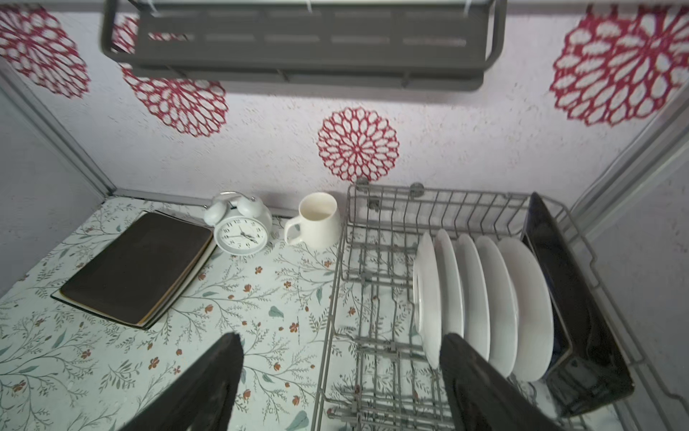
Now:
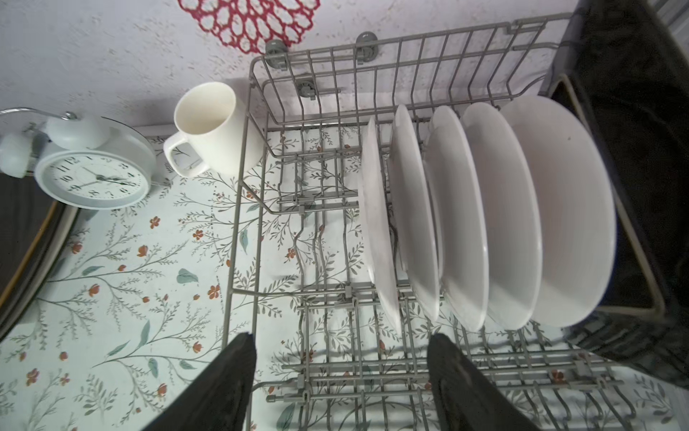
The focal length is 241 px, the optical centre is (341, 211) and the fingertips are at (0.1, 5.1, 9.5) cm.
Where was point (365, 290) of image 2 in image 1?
[405, 348]
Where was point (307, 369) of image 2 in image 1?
[358, 401]
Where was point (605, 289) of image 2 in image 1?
[551, 353]
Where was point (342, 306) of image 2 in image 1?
[388, 356]
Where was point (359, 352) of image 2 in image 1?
[399, 396]
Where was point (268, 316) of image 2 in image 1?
[331, 354]
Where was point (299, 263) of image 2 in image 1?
[357, 319]
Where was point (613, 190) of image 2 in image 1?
[550, 292]
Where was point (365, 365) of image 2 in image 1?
[402, 407]
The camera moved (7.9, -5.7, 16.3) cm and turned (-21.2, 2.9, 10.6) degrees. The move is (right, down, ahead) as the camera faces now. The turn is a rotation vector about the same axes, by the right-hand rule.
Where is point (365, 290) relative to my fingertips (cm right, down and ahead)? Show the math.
Match in image 1: (405, 348)
Lens distortion: small, but non-square pixels can throw off triangulation
Depth ≈ 29.3 cm
Right of the camera ≈ 2.9 cm
Down from the camera ≈ 8.9 cm
From the fingertips = (right, down, depth) − fingertips = (2.9, 8.9, 29.3) − (0.1, 5.1, 9.5) = (2.8, 3.8, 19.8) cm
Would the fingertips close on that exact spot? no
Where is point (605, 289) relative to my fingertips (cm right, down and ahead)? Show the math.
Match in image 1: (551, 353)
Lens distortion: small, but non-square pixels can throw off triangulation
Depth ≈ 13.6 cm
Right of the camera ≈ 14.9 cm
Down from the camera ≈ 4.1 cm
From the fingertips = (right, down, depth) − fingertips = (14.9, 4.1, 13.6) − (0.1, 5.1, 9.5) = (14.8, -1.0, 4.1) cm
Would the fingertips close on that exact spot? no
